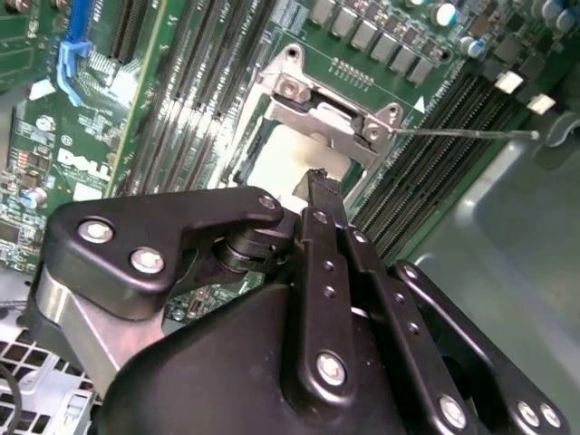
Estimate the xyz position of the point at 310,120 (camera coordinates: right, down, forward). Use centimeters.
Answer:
(1.0, -4.3, 16.5)

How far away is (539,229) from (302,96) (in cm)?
12.3

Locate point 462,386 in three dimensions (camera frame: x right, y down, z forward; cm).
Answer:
(4.9, 4.8, 10.0)

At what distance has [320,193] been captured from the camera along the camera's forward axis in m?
0.147

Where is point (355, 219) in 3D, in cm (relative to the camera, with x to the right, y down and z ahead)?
(3.8, 0.3, 20.5)

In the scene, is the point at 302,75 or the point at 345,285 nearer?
the point at 345,285

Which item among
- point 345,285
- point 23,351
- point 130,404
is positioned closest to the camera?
point 130,404

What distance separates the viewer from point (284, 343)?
0.073 m

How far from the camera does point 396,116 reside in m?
0.176

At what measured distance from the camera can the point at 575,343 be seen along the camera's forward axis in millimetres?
127

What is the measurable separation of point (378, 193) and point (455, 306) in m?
0.093

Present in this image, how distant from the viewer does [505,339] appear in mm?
148

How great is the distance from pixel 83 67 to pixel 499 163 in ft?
0.693

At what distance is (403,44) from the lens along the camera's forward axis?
0.520ft

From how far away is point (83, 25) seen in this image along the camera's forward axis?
0.148m

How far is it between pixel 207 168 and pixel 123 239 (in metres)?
0.117

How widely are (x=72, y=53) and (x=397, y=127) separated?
0.149 m

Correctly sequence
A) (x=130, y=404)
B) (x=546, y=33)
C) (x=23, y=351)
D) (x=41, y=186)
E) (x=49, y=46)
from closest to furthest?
(x=130, y=404), (x=49, y=46), (x=546, y=33), (x=41, y=186), (x=23, y=351)

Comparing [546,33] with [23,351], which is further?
[23,351]

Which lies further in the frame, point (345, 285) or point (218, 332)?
point (345, 285)

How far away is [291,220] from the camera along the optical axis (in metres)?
0.127

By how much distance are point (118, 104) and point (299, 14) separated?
0.094 metres

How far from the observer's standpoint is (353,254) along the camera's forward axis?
0.382 ft
